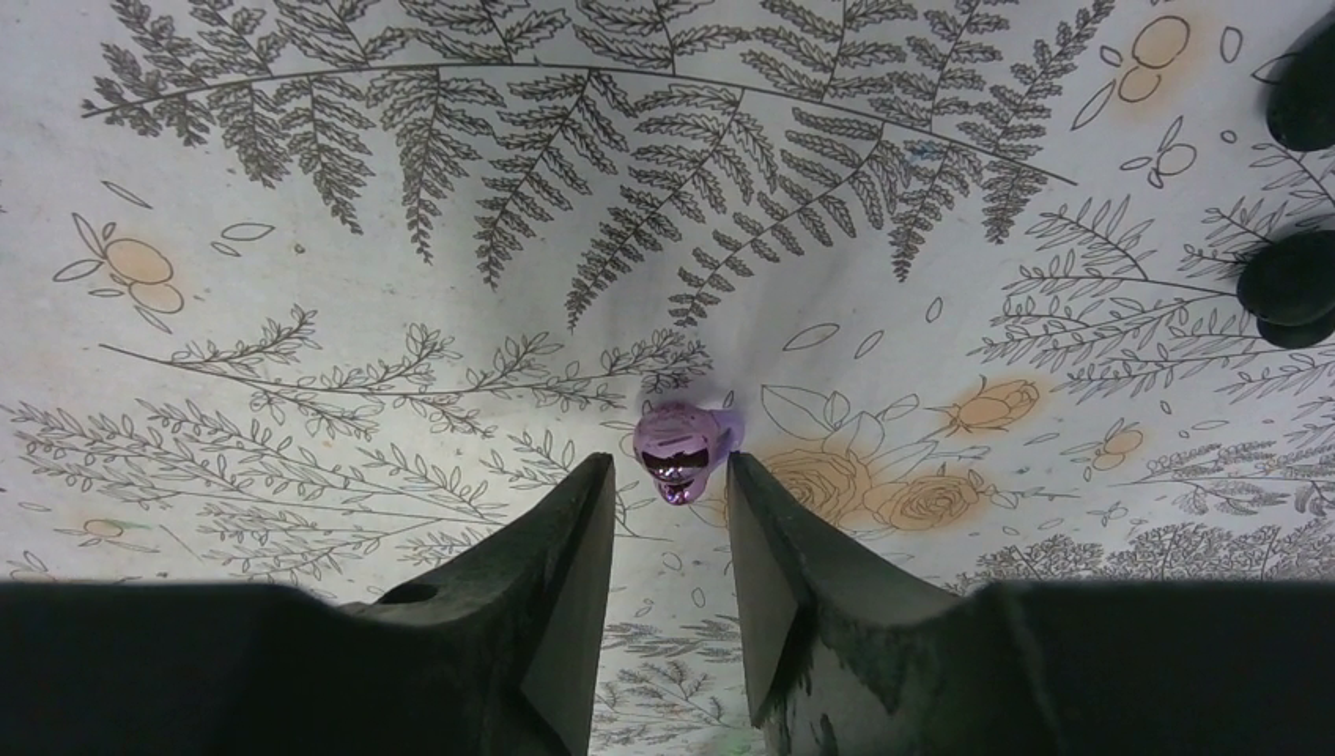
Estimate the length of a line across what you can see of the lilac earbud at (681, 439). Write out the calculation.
Physical span ≈ 2.0 cm
Edge pixels: (648, 412), (715, 467)
Span in pixels = sqrt((715 - 648)^2 + (467 - 412)^2) = 87 px
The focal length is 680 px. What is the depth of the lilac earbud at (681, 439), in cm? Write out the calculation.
Distance = focal length * physical span / span in pixels = 680 * 2.0 / 87 = 15.6 cm
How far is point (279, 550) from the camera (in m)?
0.19
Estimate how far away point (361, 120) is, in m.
0.11
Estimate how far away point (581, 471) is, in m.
0.13
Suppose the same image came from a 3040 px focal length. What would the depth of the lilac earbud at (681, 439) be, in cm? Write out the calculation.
Distance = focal length * physical span / span in pixels = 3040 * 2.0 / 87 = 69.9 cm
